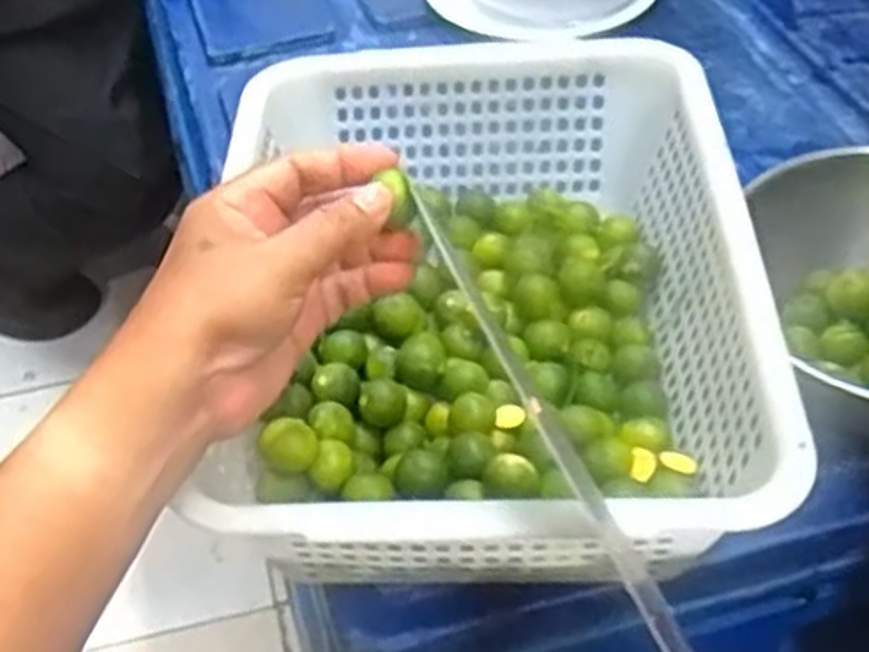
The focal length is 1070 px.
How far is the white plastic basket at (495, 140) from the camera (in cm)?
56.0
